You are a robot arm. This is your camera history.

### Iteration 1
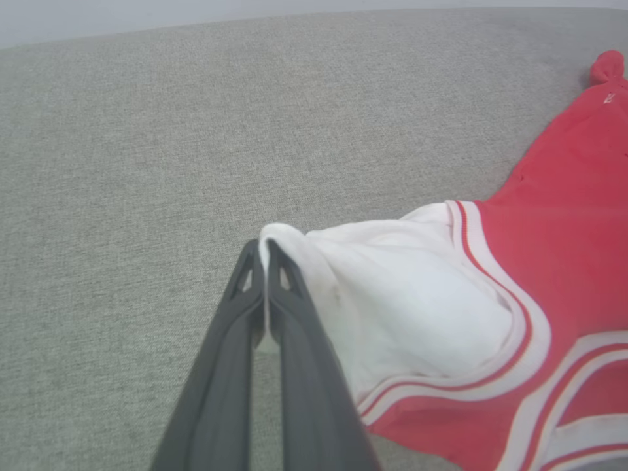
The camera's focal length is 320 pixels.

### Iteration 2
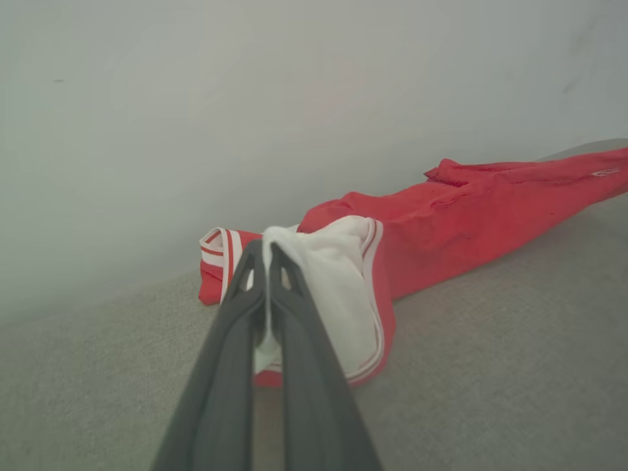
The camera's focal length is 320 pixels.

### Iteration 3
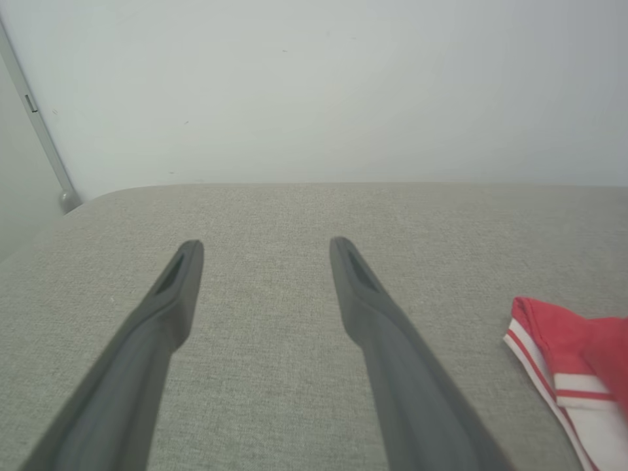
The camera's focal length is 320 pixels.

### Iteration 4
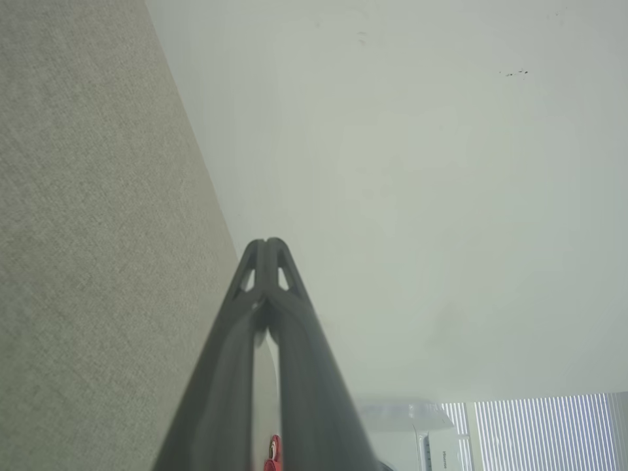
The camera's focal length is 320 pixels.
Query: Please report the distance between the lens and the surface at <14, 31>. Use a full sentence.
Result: The range from the camera to the surface at <14, 31> is 13.1 centimetres.
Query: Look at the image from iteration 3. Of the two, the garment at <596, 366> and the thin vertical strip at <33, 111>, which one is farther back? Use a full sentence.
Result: For the garment at <596, 366> versus the thin vertical strip at <33, 111>, the deeper object is the thin vertical strip.
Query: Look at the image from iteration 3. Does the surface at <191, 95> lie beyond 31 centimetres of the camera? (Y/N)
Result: Y
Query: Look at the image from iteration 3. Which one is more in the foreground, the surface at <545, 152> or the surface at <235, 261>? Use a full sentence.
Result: Checking the surface at <545, 152> against the surface at <235, 261>, the one with less depth is the surface at <235, 261>.
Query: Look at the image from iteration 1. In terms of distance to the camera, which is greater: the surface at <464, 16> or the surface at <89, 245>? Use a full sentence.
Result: Of the pair the surface at <464, 16> and the surface at <89, 245>, the one farther out is the surface at <464, 16>.
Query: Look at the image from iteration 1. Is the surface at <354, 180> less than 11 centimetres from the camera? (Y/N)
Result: N
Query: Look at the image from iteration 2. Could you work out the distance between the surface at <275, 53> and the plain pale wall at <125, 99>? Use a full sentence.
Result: The real-world distance between the surface at <275, 53> and the plain pale wall at <125, 99> is approximately 18.3 centimetres.
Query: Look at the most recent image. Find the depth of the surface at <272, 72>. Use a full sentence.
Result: The distance between the camera and the surface at <272, 72> comes out to 53.2 centimetres.
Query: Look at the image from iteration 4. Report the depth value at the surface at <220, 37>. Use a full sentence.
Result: The distance between the camera and the surface at <220, 37> comes out to 49.9 centimetres.
